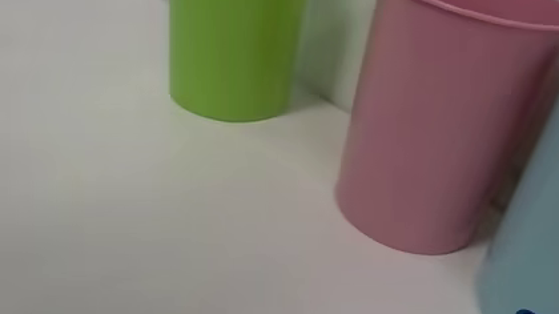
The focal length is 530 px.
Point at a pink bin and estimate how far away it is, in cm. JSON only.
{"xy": [446, 80], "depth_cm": 38.4}
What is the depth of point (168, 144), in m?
0.557
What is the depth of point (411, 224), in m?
0.464
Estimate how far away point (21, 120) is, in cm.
54.4
